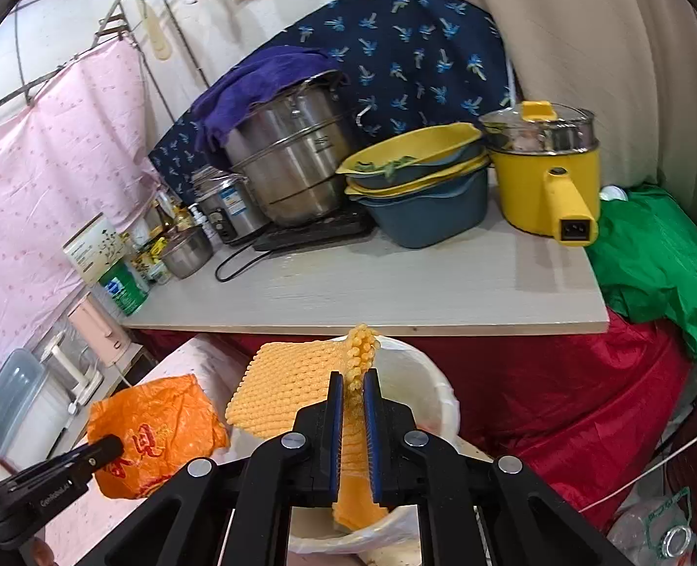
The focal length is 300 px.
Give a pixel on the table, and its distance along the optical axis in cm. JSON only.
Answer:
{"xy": [400, 291], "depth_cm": 38.4}

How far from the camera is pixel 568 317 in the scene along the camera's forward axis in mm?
240

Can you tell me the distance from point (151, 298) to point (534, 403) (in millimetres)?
1163

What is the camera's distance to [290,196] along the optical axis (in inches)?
22.19

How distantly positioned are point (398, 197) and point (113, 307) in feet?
3.56

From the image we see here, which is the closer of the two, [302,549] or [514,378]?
[302,549]

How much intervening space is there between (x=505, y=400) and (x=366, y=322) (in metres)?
0.36

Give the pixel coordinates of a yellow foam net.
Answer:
(282, 394)

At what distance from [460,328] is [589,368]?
27.5 cm

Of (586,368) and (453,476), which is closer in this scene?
(453,476)

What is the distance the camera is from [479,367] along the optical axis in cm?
47.3

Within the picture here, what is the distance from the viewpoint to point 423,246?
0.45 metres

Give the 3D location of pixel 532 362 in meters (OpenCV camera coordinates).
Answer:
(0.296, 0.123, 0.411)

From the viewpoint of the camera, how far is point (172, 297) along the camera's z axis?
79.3cm

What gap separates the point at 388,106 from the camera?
0.74 metres

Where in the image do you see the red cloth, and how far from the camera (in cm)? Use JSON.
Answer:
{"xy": [571, 394], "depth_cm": 39.3}

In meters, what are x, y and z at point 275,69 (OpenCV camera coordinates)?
(-0.120, -0.357, 0.402)

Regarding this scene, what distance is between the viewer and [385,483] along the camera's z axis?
6.1 centimetres

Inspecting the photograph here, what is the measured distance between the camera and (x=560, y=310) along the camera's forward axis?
25.0 cm

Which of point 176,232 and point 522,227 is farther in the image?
point 176,232

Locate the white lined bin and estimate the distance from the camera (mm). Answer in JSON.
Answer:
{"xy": [441, 398], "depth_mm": 248}
